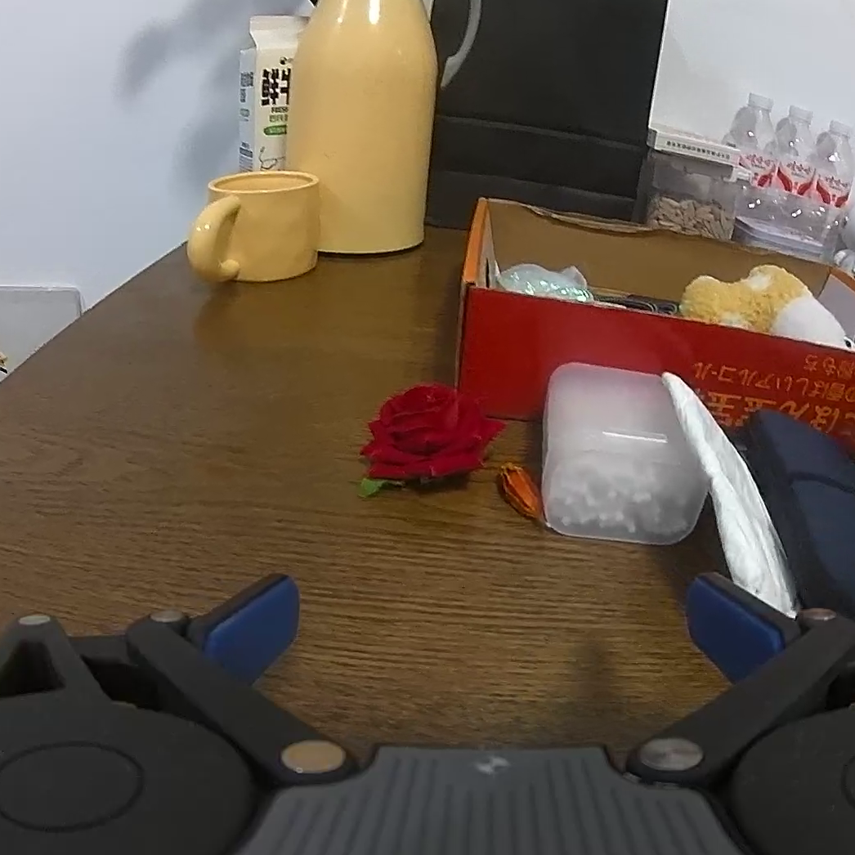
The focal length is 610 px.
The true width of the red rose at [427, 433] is 0.057 meters.
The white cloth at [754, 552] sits 0.194 meters from the camera.
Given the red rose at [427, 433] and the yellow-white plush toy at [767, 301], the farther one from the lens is the yellow-white plush toy.
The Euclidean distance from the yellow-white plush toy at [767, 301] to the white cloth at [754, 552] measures 0.260 meters.
